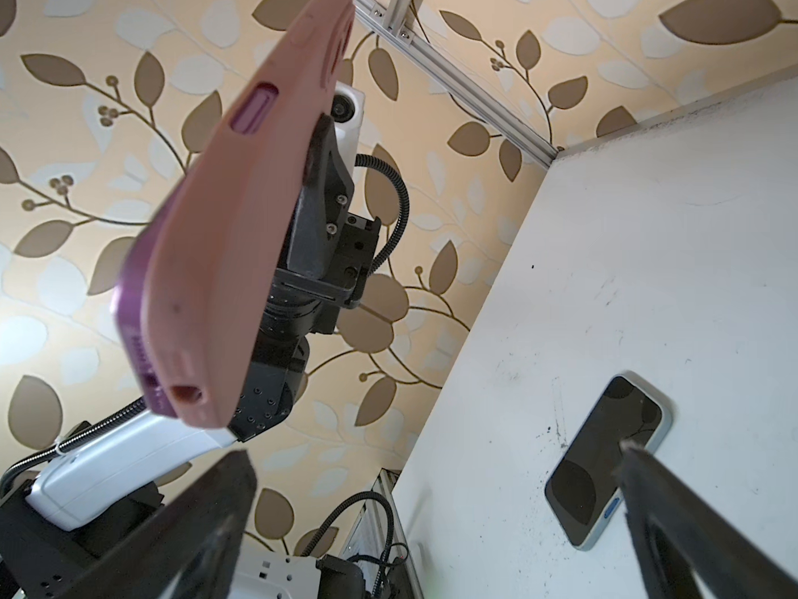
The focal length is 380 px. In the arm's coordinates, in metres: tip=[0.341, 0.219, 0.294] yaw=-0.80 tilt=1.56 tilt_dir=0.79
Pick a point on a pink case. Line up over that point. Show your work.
Pink case: at (230, 210)
Where the gripper would land: below the image
Error right in the image ≈ 0.026 m
Error up in the image ≈ 0.012 m
Image right, in the arm's axes = (cos(yaw), sin(yaw)) = (cos(-0.80), sin(-0.80)) = (0.697, -0.717)
Image up, in the arm's axes = (-sin(yaw), cos(yaw)) = (0.717, 0.697)
Move = error right × image right + error up × image up = 0.026 × (0.697, -0.717) + 0.012 × (0.717, 0.697) = (0.027, -0.010) m
New position = tip + move = (0.341, 0.219) + (0.027, -0.010) = (0.368, 0.209) m
Distance to move = √(0.027² + (-0.010)²) = 0.029 m
Lined up to begin with (within 0.02 m)? 0.029 ≥ 0.02, so no
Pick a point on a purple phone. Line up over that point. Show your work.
Purple phone: at (132, 274)
Where the gripper would land: below the image
Error right in the image ≈ 0.016 m
Error up in the image ≈ -0.003 m
Image right, in the arm's axes = (cos(yaw), sin(yaw)) = (cos(-0.80), sin(-0.80)) = (0.697, -0.717)
Image up, in the arm's axes = (-sin(yaw), cos(yaw)) = (0.717, 0.697)
Move = error right × image right + error up × image up = 0.016 × (0.697, -0.717) + (-0.003) × (0.717, 0.697) = (0.009, -0.014) m
New position = tip + move = (0.341, 0.219) + (0.009, -0.014) = (0.350, 0.205) m
Distance to move = √(0.009² + (-0.014)²) = 0.017 m
Lined up to begin with (within 0.02 m)? 0.017 < 0.02, so yes
